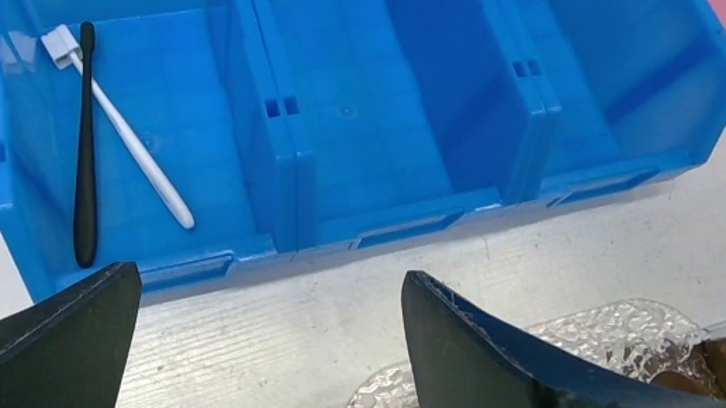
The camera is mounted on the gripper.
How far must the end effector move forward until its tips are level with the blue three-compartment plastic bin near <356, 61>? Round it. 30 cm
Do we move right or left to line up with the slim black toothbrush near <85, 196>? Left
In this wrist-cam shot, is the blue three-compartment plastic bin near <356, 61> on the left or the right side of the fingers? Right
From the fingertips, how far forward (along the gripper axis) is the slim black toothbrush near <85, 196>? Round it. 16 cm
